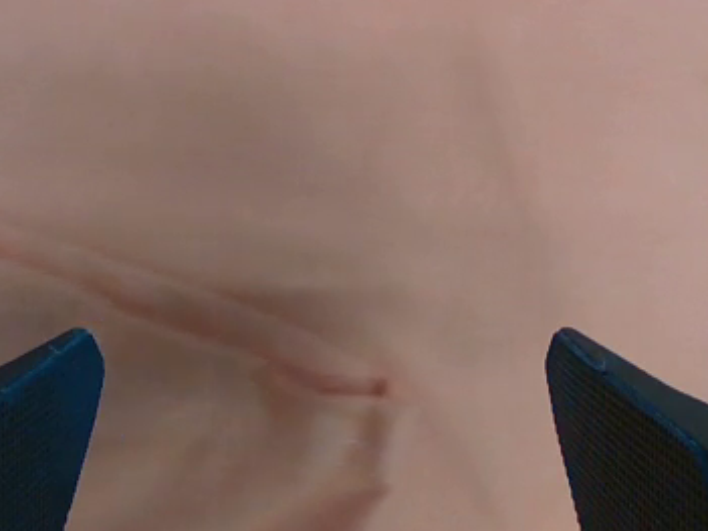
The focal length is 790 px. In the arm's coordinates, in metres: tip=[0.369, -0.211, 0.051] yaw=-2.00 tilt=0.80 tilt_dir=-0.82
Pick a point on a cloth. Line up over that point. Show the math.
Cloth: pixel (321, 79)
Where the gripper would land: (273, 314)
Offset right in the picture ≈ 0.012 m
Offset up in the picture ≈ 0.052 m
Picture right, in the arm's axes = (cos(yaw), sin(yaw)) = (cos(-2.00), sin(-2.00)) = (-0.416, -0.909)
Picture up, in the arm's axes = (-sin(yaw), cos(yaw)) = (0.909, -0.416)
Move = offset right * picture right + offset up * picture up = 0.012 * (-0.416, -0.909) + 0.052 * (0.909, -0.416) = (0.042, -0.033) m
Target = tip + move = (0.369, -0.211) + (0.042, -0.033) = (0.411, -0.244) m
Length of the move = sqrt(0.042^2 + (-0.033)^2) = 0.053 m
Already lined up (within 0.02 m)? 0.053 >= 0.02, so no
